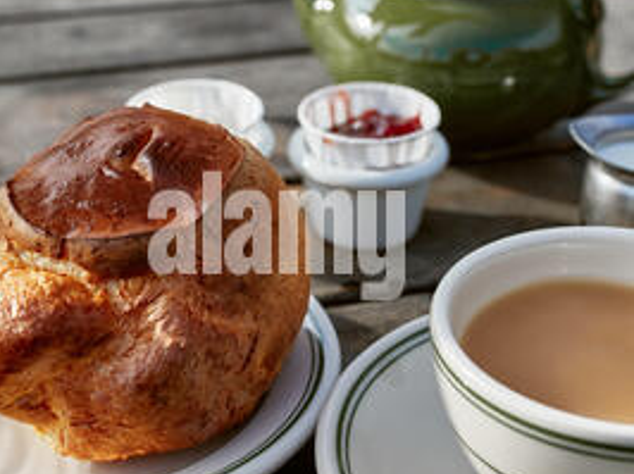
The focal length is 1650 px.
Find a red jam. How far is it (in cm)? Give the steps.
Pixel: (377, 125)
Edge pixels: (330, 129), (420, 122)
Apparent span = √((420 - 330)² + (129 - 122)²) = 90 px
Actual span ≈ 3.6 cm
Depth = focal length × actual span / apparent span = 1650 × 3.6 / 90 = 66.0 cm
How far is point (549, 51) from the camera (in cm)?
68.6
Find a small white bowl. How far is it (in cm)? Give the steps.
Pixel: (351, 196)
Edge pixels: (306, 198), (427, 191)
Apparent span = √((427 - 306)² + (198 - 191)²) = 121 px
Actual span ≈ 4.7 cm
Depth = focal length × actual span / apparent span = 1650 × 4.7 / 121 = 64.1 cm
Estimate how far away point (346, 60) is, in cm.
70.4
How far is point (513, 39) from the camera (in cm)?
67.9
